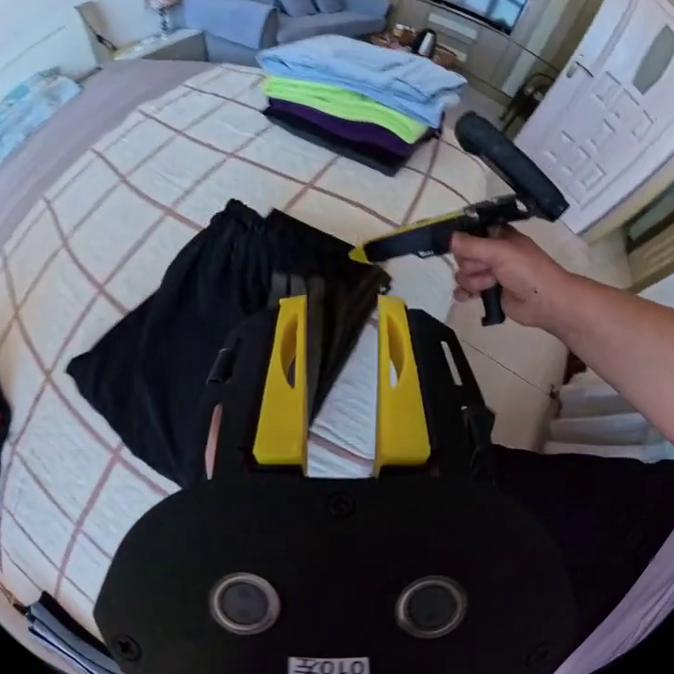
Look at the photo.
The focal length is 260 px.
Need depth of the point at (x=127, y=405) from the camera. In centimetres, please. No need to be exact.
28 cm
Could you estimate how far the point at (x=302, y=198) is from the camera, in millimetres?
418 mm
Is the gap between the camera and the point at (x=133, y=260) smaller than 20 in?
yes
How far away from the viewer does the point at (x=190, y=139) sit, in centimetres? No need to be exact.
43 cm
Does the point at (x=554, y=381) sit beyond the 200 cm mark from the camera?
no
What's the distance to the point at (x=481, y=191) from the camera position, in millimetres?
498 mm
